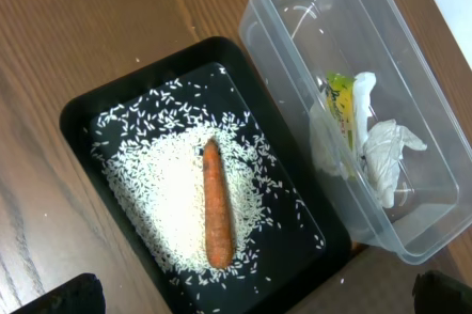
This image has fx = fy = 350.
Input: is the black tray @ (298,265) over 10cm wide
Output: Yes
Input: Tell me the distance from the camera to the black tray @ (298,265). Use centimeters. Tell me briefly.
Output: About 38.5cm.
Input: how big is the black tray @ (298,265) lengthwise
Use centimeters. Tell me briefly.
Output: Estimated 28.2cm.
